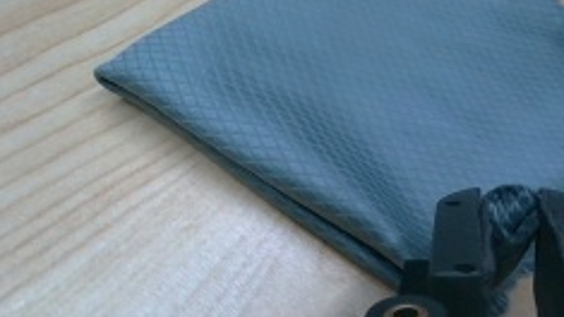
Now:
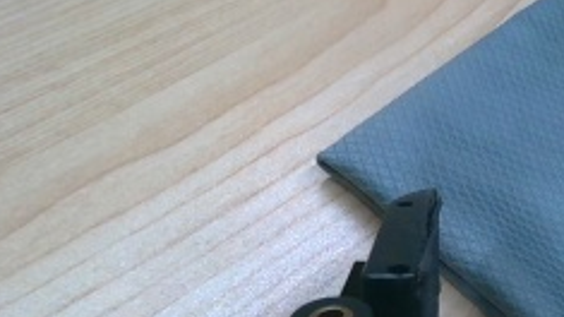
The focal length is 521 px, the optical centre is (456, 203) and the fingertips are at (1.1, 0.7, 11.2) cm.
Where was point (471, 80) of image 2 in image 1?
out of view
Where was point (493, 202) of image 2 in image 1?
[298, 108]
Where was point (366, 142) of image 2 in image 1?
[147, 48]
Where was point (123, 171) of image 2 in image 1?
out of view
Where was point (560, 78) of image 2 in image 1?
out of view
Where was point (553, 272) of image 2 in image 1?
[365, 169]
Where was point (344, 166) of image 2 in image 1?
[121, 76]
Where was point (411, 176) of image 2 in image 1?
[197, 79]
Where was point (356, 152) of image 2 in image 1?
[134, 59]
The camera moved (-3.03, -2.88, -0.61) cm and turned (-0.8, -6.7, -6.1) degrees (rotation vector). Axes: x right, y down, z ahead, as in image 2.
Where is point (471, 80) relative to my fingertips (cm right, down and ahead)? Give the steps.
In image 1: out of view, so can't triangulate
Depth ≈ 16.3 cm
Right of the camera = (x − centre x) × depth / focal length = (471 − 456) × 16.3 / 521 = 0.5 cm
Down from the camera = (y − centre y) × depth / focal length = (80 − 203) × 16.3 / 521 = -3.8 cm
Offset = (right, down, depth) − fingertips = (0.5, -3.8, 16.3) − (1.1, 0.7, 11.2) = (-0.6, -4.5, 5.1) cm
If I closed now, would that point be between the fingertips? no
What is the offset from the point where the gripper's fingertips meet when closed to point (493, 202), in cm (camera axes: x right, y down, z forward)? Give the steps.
In image 1: (298, 108)
Lens distortion: small
Without the rotation = (298, 108) rotated by (0.8, 6.7, 6.1) degrees = (373, 90)
Parallax in x = 373 − 493 = -120 px
Pixels from centre = 373 − 456 = -83 px
Depth = (focal length × move right − pixels from centre × move ahead) / parallax = (521 × (-3.03) − (-83) × (-0.61)) / (-120) = (-1578.63 − 50.63) / (-120) = -1629.26 / (-120) = 13.6 cm
Right of the camera = (x − centre x) × depth / focal length = (493 − 456) × 13.6 / 521 = 1.0 cm
Down from the camera = (y − centre y) × depth / focal length = (202 − 203) × 13.6 / 521 = 0.0 cm
Offset = (right, down, depth) − fingertips = (1.0, 0.0, 13.6) − (1.1, 0.7, 11.2) = (-0.1, -0.7, 2.4) cm
If I closed now, would that point be between the fingertips? no
